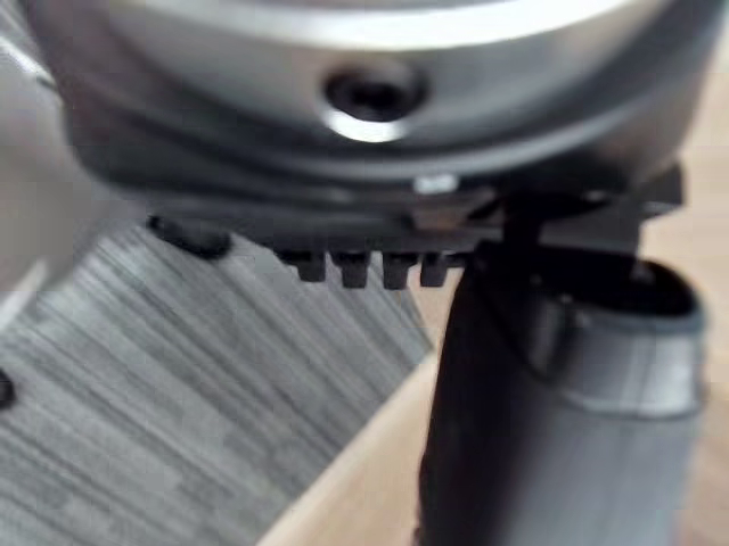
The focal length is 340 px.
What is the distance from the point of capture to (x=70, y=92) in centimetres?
4.3

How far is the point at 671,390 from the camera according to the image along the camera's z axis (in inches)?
1.51

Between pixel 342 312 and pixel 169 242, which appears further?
pixel 342 312

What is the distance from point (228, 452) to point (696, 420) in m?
0.78

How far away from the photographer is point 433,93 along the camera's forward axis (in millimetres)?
41

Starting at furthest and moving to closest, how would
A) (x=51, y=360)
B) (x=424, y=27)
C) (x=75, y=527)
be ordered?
(x=75, y=527) > (x=51, y=360) > (x=424, y=27)

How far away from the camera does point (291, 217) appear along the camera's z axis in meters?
0.06

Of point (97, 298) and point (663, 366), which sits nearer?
point (663, 366)

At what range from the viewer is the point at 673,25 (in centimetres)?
3.5

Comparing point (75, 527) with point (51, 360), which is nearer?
point (51, 360)

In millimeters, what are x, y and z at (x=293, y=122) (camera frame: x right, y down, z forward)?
(-11, -22, 43)

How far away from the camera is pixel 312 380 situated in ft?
2.37

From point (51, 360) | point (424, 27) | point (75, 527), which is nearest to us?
point (424, 27)

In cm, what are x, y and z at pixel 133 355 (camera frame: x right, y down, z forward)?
(-40.4, 9.9, 56.2)

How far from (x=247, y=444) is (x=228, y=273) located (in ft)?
1.16

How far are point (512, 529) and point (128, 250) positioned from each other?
2.079 feet

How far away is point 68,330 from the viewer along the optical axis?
0.52m

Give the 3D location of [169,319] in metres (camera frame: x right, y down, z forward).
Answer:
(-0.352, 0.040, 0.573)

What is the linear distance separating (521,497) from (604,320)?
2.5 centimetres

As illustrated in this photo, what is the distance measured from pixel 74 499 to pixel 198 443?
206 mm

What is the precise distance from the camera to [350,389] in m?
0.77

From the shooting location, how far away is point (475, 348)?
0.05 meters

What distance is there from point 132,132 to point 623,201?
2.70 inches
